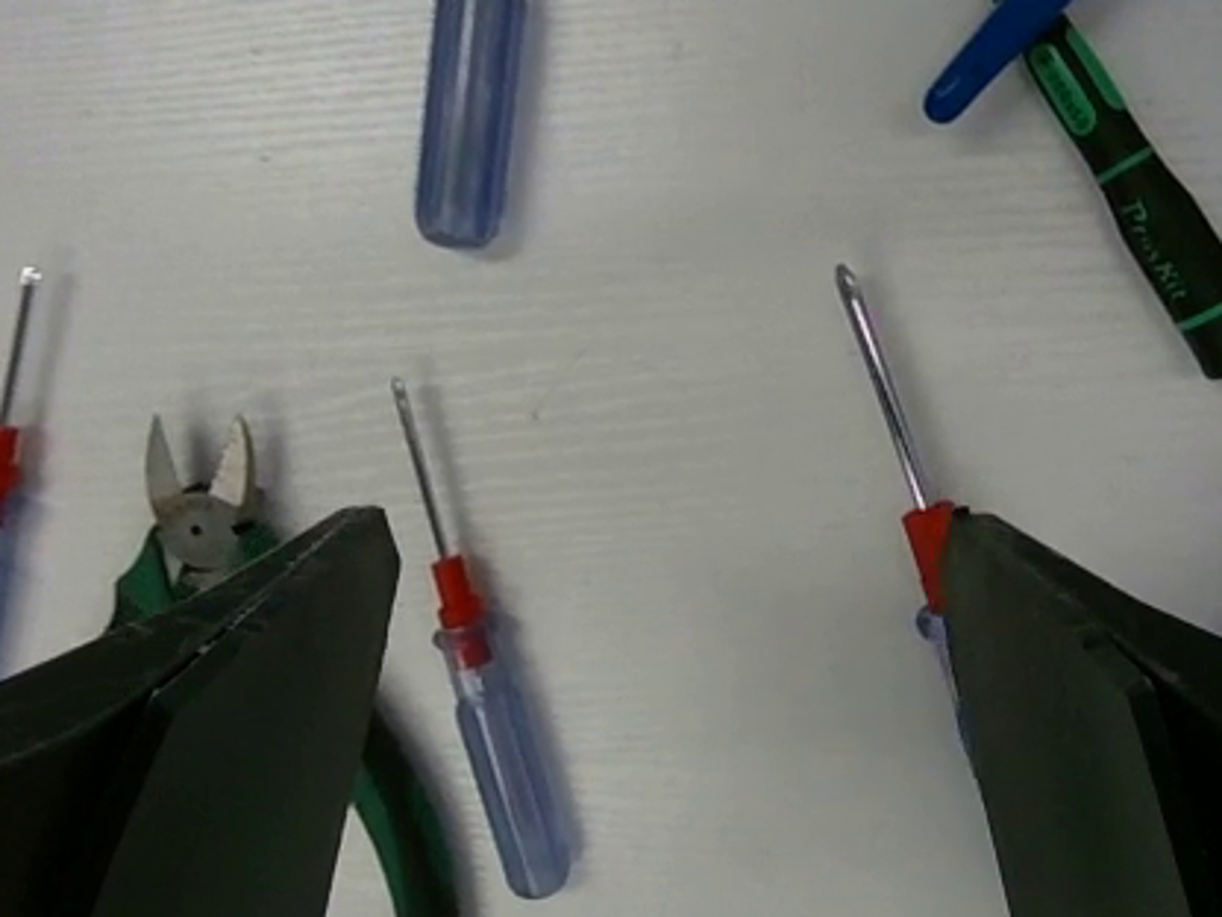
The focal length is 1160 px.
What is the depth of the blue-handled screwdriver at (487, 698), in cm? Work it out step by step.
Physical size ≈ 12.6 cm
Edge pixels: (391, 387), (548, 895)
Apparent size = sqrt((548 - 391)^2 + (895 - 387)^2) = 532 px
Depth = focal length * physical size / apparent size = 1160 * 12.6 / 532 = 27.5 cm
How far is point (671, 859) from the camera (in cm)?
27.6
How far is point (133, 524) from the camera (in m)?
0.291
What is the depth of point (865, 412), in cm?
25.9
